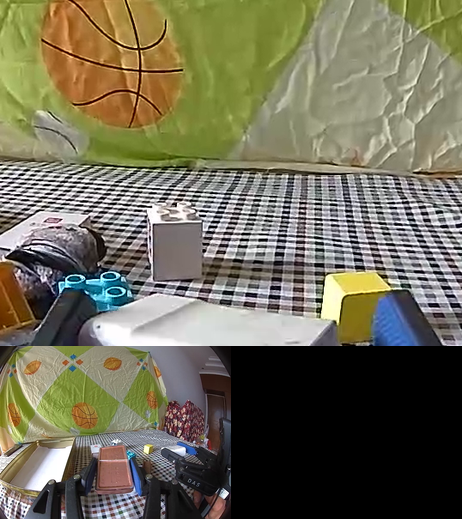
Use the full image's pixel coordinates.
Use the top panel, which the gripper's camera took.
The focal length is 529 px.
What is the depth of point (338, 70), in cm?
53.3
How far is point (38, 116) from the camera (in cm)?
55.8
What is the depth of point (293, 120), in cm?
54.7
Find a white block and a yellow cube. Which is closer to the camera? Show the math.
White block: at (175, 244), depth: about 31.2 cm
Yellow cube: at (352, 302), depth: about 24.4 cm
Compare the depths: 24.4 < 31.2
Closer: yellow cube
